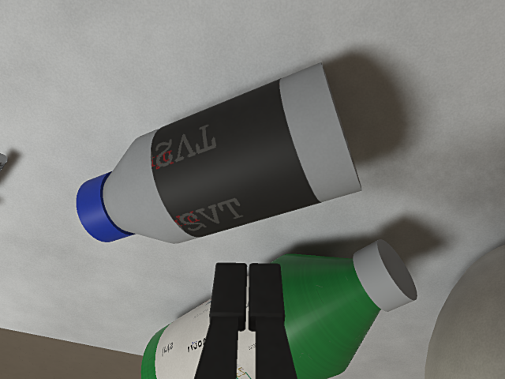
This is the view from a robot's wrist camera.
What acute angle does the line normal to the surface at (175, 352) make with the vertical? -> 71 deg
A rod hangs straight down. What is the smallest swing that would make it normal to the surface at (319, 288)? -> 72 deg
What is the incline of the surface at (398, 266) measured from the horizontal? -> 90 deg
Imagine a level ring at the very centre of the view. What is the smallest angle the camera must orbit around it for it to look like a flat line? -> 53 deg
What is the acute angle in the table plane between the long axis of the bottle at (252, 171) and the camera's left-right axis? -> 24 deg
